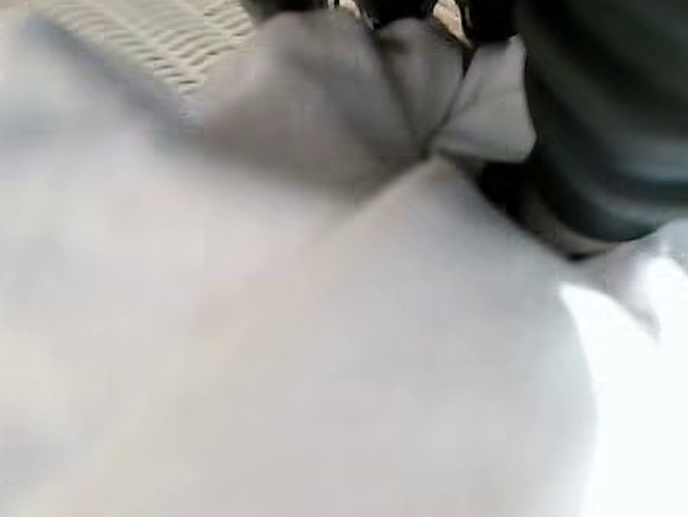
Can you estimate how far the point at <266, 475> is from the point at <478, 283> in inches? 2.0 inches.
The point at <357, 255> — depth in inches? 3.5 inches.
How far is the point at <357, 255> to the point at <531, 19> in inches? 1.8 inches.
